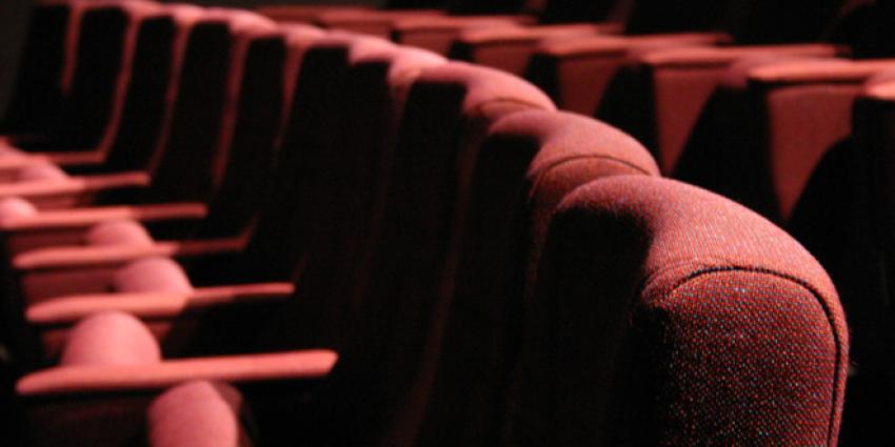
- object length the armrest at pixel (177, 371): 0.36 m.
